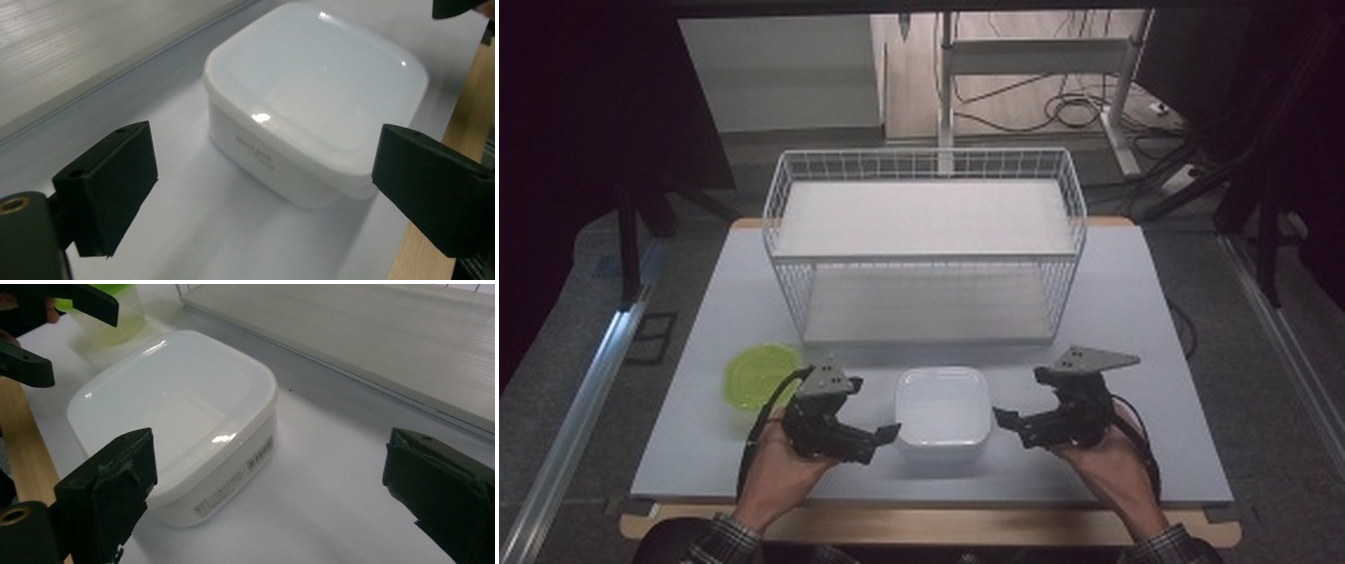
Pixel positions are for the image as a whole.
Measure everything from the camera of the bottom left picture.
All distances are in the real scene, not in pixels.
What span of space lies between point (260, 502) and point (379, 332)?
0.19 m

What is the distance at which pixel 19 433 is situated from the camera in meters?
0.29

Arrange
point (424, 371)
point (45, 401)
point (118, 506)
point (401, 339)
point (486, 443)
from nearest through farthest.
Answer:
point (118, 506) < point (486, 443) < point (424, 371) < point (401, 339) < point (45, 401)

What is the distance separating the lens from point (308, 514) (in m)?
0.17

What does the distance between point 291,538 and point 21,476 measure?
0.27 m

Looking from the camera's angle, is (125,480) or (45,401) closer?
(125,480)

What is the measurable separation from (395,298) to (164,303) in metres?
0.31

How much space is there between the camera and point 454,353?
203 mm

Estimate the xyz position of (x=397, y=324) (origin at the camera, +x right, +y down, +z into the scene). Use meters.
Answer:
(0.142, -0.094, 0.237)

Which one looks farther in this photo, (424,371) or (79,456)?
(79,456)

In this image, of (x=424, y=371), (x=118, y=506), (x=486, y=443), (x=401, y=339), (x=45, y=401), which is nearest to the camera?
(x=118, y=506)

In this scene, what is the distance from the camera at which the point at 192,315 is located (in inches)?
13.69

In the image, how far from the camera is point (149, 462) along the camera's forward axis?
0.278 ft

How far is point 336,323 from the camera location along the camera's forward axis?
0.835 feet

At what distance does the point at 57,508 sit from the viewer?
59 mm

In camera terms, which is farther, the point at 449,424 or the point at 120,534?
the point at 449,424

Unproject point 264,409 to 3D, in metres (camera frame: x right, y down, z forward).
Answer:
(0.010, -0.008, 0.148)

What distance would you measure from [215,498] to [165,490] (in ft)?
0.15

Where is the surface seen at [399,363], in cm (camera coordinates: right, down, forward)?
(12.5, -4.9, 20.7)

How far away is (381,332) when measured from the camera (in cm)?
23.4

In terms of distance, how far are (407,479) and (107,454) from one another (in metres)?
0.09

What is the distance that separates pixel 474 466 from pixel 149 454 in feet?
0.30

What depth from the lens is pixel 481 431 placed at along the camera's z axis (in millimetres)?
171
